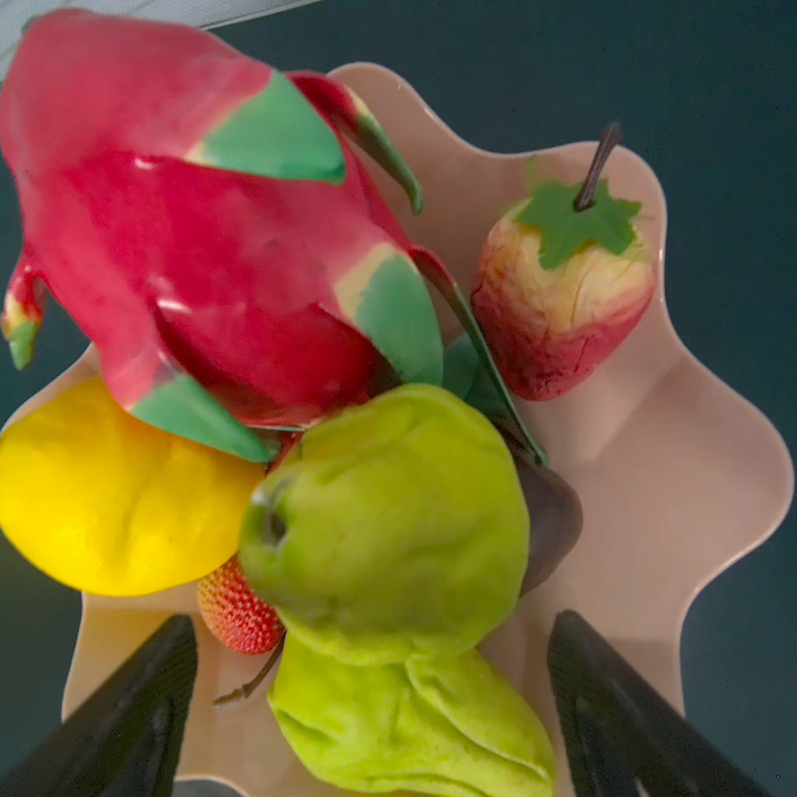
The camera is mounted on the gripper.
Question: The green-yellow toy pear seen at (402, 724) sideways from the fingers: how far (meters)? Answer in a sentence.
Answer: To line the gripper up with the green-yellow toy pear seen at (402, 724), it needs to move 0.012 meters right.

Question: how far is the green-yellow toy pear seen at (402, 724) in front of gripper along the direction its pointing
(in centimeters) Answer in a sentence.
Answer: Depth-wise, along the approach, the green-yellow toy pear seen at (402, 724) lies in front of the fingers by 1.2 centimeters.

